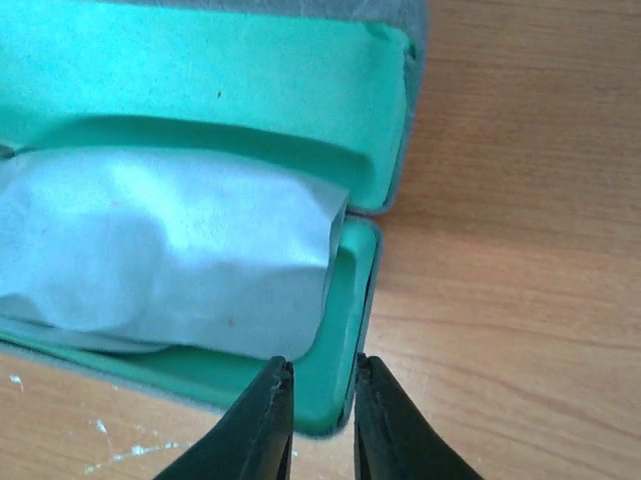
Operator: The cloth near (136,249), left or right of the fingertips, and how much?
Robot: left by 0.06 m
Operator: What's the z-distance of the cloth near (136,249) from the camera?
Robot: ~0.12 m
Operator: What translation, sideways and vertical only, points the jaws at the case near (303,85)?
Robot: left by 0.01 m / up by 0.06 m
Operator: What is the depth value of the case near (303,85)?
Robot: ~0.12 m
